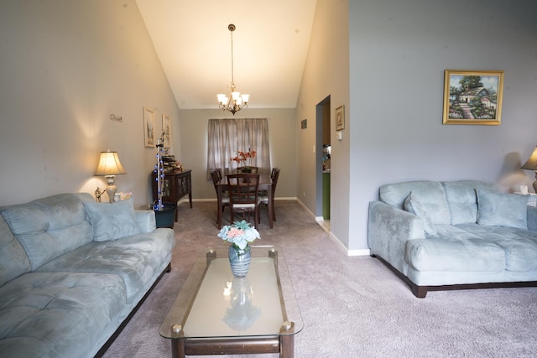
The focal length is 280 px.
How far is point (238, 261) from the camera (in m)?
1.883
